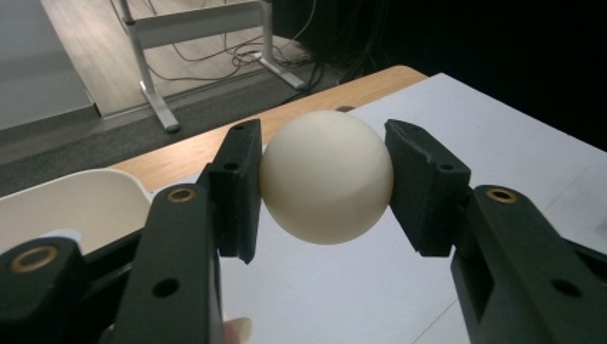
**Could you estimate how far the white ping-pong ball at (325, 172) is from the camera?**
9.7 centimetres

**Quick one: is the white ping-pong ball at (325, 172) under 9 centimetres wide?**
yes

